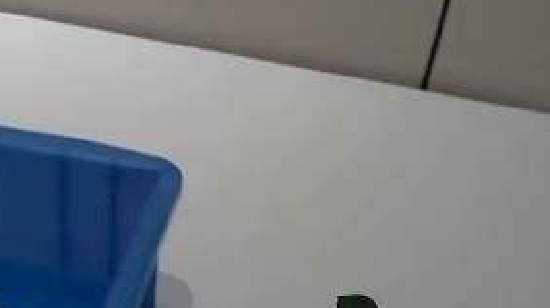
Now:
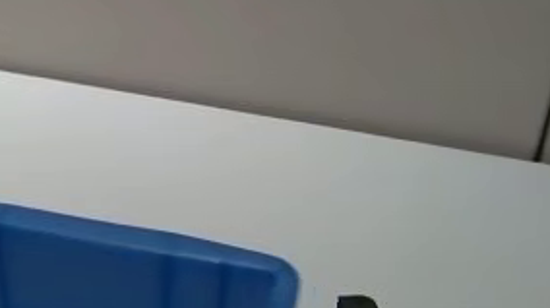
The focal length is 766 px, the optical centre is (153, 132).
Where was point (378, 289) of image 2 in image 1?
[264, 201]
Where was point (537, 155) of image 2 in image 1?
[423, 83]
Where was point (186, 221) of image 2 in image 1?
[92, 138]
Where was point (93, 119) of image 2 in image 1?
[8, 43]
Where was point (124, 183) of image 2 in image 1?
[35, 102]
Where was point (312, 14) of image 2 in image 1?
out of view
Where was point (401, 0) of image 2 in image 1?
out of view
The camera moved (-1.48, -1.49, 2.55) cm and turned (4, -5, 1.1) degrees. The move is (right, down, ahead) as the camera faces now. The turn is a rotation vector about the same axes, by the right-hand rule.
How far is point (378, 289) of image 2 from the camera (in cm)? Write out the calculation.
Same point in image 1: (264, 201)
Lens distortion: small
Without the rotation = (264, 201) rotated by (-4, 5, -1.1) degrees = (336, 254)
Shift in x = 336 − 378 = -42 px
Pixels from centre = 336 − 153 = 183 px
Depth = (focal length × move right − pixels from centre × move ahead) / shift = (766 × (-1.48) − 183 × 2.55) / (-42) = (-1133.68 − 466.65) / (-42) = -1600.33 / (-42) = 38.1 cm
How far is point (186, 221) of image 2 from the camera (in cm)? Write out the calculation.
Same point in image 1: (92, 138)
Lens distortion: small
Without the rotation = (92, 138) rotated by (-4, 5, -1.1) degrees = (160, 192)
Shift in y = 192 − 221 = -29 px
Pixels from centre = 192 − 132 = 60 px
Depth = (focal length × move down − pixels from centre × move ahead) / shift = (766 × (-1.49) − 60 × 2.55) / (-29) = (-1141.34 − 153) / (-29) = -1294.34 / (-29) = 44.6 cm
